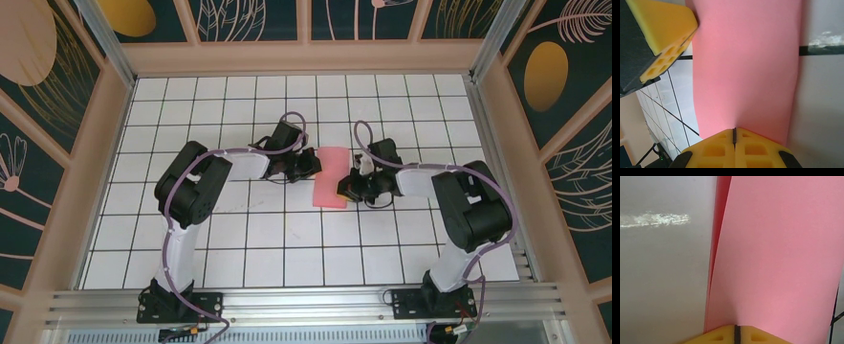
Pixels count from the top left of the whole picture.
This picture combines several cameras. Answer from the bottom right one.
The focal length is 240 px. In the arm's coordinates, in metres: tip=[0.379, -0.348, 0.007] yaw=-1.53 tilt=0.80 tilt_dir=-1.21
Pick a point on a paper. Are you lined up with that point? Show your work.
Paper: at (783, 229)
Where the gripper would land if lowered straight down: (733, 335)
Gap right in the picture ≈ 0.029 m
Gap up in the picture ≈ 0.039 m
Picture right, in the arm's axes = (cos(yaw), sin(yaw)) = (cos(-1.53), sin(-1.53)) = (0.041, -0.999)
Picture up, in the arm's axes = (-sin(yaw), cos(yaw)) = (0.999, 0.041)
Move = gap right * picture right + gap up * picture up = 0.029 * (0.041, -0.999) + 0.039 * (0.999, 0.041) = (0.040, -0.027) m
New position = tip + move = (0.379, -0.348) + (0.040, -0.027) = (0.419, -0.375) m
Distance to move = sqrt(0.040^2 + (-0.027)^2) = 0.048 m
Lined up (within 0.02 m)? 0.048 >= 0.02, so no
